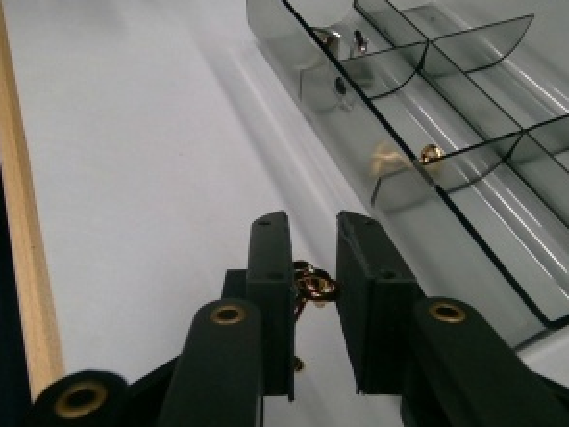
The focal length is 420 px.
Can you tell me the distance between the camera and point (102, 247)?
0.476 ft

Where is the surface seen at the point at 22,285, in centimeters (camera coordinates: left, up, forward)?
(8.9, -2.4, 13.8)

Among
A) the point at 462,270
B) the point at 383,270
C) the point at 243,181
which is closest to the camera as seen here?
the point at 383,270

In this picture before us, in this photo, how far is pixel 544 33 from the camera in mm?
194

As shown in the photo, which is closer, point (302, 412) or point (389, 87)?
point (302, 412)

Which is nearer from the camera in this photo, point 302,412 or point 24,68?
point 302,412

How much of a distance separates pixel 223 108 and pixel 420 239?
0.11 m

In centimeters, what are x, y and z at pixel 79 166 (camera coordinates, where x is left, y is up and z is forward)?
(8.2, 1.9, 16.6)

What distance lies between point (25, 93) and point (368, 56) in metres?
0.15

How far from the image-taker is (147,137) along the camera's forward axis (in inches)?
6.94

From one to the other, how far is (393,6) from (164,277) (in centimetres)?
15.8

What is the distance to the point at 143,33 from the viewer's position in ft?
0.71

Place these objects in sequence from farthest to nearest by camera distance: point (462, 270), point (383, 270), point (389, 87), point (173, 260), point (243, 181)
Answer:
1. point (389, 87)
2. point (243, 181)
3. point (173, 260)
4. point (462, 270)
5. point (383, 270)

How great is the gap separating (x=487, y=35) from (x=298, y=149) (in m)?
0.10

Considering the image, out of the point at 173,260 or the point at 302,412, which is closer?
the point at 302,412

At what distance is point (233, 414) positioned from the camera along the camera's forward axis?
48 mm

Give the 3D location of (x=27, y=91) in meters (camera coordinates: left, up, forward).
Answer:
(0.118, 0.056, 0.189)

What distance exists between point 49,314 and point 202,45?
14.9 centimetres

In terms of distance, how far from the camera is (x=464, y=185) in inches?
6.39

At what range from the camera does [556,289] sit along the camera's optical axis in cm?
14.1

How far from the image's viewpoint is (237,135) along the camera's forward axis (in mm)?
179

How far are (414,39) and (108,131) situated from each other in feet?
0.46

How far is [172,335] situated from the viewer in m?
0.13
